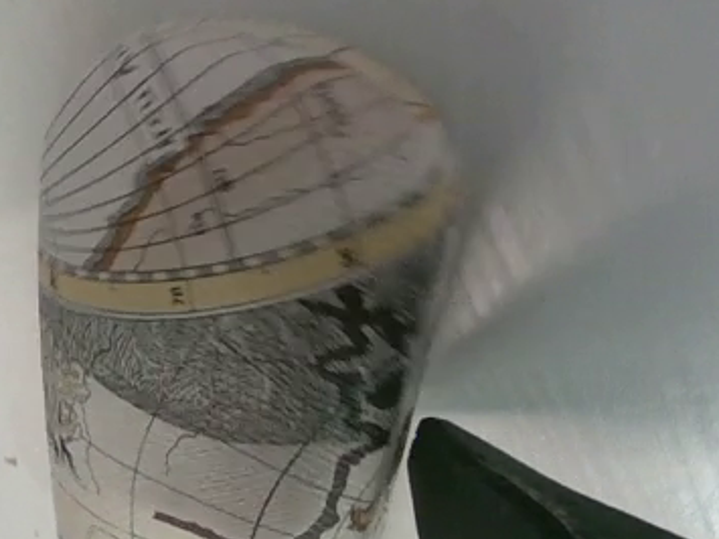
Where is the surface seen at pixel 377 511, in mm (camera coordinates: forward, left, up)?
(136, -3, -38)

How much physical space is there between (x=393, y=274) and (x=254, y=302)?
1.9 cm

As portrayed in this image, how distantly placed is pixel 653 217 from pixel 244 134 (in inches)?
2.30

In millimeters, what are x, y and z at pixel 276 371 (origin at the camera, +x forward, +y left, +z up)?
(117, 11, -14)

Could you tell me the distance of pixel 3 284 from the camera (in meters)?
0.178

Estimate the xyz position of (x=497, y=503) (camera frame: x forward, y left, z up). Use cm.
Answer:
(11.4, -1.7, -3.0)

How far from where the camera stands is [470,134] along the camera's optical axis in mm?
132

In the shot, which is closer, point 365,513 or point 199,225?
point 199,225

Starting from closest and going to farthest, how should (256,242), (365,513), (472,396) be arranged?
1. (256,242)
2. (365,513)
3. (472,396)

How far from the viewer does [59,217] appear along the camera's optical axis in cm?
12.2

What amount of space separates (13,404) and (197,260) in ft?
0.368

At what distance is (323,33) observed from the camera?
129mm

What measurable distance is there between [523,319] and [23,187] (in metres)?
0.095

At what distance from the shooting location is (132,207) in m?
0.114

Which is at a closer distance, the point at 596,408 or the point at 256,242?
the point at 256,242

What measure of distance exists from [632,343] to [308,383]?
2.09 inches

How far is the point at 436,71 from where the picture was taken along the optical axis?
0.129 metres

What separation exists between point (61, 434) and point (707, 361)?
0.324 feet

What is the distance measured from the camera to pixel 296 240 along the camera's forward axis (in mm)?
112

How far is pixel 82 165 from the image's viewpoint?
11.9cm

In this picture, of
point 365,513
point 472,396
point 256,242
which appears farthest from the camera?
point 472,396

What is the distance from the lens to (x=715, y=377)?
141 mm

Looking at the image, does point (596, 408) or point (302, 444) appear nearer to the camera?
point (302, 444)
